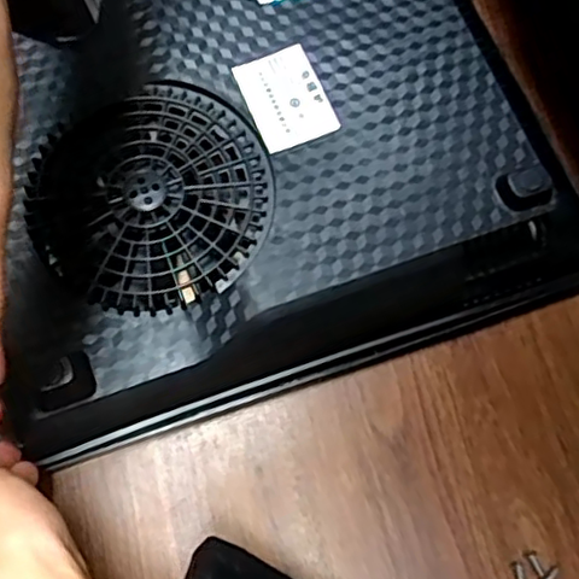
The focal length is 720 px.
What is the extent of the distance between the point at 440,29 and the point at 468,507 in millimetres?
254

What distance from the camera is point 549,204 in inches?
14.80

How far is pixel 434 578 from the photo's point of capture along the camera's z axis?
1.208 ft

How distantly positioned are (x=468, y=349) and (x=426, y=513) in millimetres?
91

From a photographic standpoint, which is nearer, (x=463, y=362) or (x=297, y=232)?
(x=297, y=232)

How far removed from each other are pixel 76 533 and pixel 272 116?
0.240 meters

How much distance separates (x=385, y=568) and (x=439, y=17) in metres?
0.294

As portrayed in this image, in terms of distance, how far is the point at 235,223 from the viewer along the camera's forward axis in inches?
14.34

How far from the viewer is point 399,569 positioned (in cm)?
36.8

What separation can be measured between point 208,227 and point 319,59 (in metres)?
0.114

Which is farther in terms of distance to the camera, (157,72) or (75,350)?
(157,72)

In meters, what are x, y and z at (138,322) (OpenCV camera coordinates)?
(-0.076, 0.017, 0.355)

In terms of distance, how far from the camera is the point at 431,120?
0.389 m

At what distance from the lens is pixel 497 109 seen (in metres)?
0.393

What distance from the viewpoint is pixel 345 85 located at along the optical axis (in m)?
0.391

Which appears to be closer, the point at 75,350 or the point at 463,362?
the point at 75,350

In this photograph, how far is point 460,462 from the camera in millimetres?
388

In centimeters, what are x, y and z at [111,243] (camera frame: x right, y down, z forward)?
(-9.0, -2.3, 35.3)

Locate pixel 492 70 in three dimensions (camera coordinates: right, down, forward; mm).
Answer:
(107, -117, 401)

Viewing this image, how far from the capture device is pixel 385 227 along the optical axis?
1.208 feet

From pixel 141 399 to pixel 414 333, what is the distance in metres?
0.149
